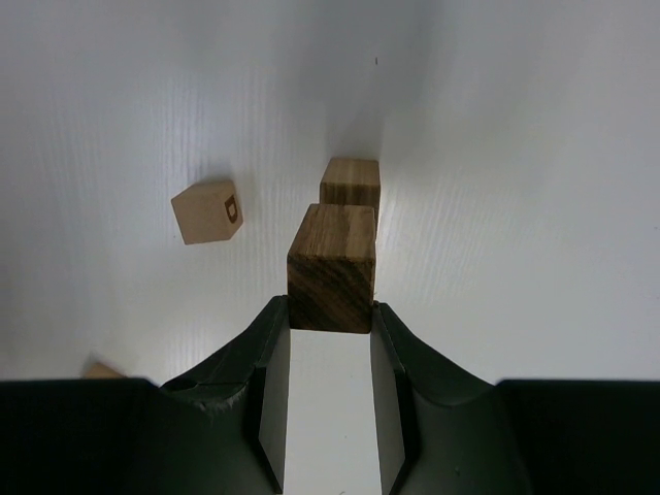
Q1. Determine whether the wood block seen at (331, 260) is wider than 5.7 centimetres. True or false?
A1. False.

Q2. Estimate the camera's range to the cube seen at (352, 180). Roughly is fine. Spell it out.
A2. Twenty centimetres.

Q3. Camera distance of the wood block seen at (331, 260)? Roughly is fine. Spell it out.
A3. Thirteen centimetres.

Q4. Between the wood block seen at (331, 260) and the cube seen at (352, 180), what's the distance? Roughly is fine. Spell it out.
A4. Eight centimetres.

